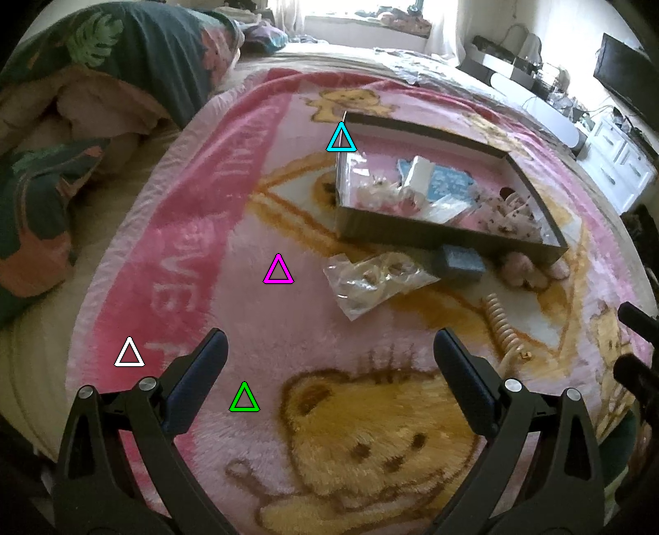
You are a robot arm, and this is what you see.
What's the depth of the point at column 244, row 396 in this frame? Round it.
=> About 6 inches
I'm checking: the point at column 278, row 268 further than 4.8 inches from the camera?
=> Yes
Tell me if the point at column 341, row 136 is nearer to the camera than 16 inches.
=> Yes
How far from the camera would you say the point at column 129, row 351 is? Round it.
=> About 6 inches
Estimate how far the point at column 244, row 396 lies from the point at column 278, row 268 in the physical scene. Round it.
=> About 4 inches
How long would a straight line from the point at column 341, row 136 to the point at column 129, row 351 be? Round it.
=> About 13 inches
